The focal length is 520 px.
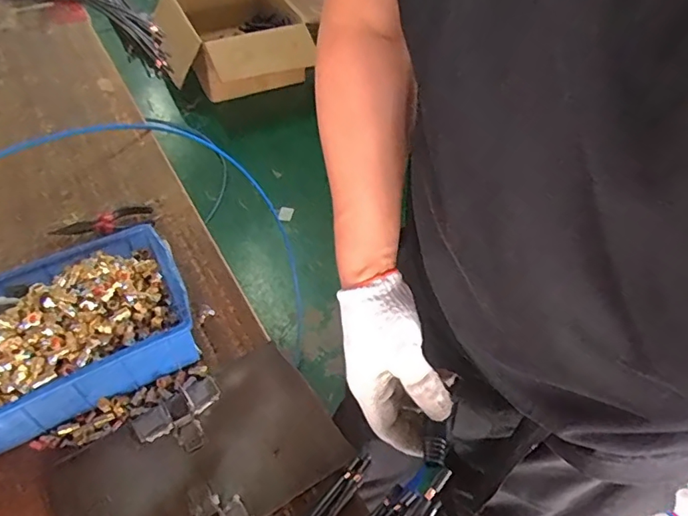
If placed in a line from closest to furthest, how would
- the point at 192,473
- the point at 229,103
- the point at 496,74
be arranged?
the point at 496,74
the point at 192,473
the point at 229,103

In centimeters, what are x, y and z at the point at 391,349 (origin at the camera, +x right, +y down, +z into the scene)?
(4.0, 7.7, 44.2)

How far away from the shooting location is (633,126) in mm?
233

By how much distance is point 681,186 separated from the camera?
0.23 metres

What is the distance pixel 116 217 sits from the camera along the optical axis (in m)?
0.82

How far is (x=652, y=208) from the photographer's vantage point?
0.25 meters

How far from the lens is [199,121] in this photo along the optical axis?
232.6 cm

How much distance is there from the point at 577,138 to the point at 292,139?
2.07m

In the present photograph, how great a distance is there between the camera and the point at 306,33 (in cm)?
234.2

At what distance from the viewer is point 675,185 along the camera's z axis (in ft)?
0.76

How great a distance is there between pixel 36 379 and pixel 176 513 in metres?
0.21

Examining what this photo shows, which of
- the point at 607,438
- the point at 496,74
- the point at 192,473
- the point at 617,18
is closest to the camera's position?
the point at 617,18

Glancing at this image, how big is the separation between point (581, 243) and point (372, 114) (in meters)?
0.21

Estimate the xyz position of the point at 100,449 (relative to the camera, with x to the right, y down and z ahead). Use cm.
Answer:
(-27.1, 21.3, 56.2)

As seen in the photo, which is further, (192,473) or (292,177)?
(292,177)

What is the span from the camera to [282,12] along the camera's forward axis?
2558mm

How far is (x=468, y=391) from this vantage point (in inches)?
19.26

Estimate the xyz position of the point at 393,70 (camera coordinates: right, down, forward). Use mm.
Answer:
(41, -157, 440)

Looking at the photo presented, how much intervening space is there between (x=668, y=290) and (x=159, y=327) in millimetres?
532

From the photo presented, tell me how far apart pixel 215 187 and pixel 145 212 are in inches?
46.15

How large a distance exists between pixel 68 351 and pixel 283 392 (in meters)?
0.25

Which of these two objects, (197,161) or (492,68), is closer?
(492,68)

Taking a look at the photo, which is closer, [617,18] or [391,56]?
[617,18]
